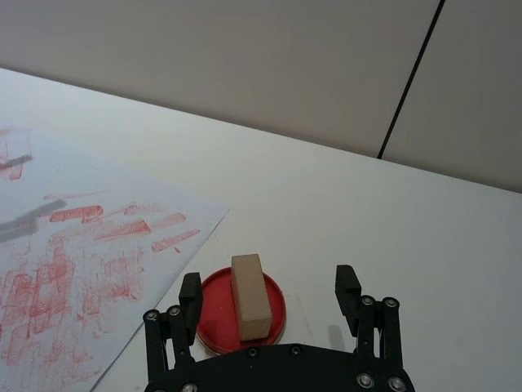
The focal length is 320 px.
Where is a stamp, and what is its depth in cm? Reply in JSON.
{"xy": [249, 296], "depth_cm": 18.6}
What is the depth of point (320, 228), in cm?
29.6
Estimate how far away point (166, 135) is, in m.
0.380
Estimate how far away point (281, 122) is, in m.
0.413
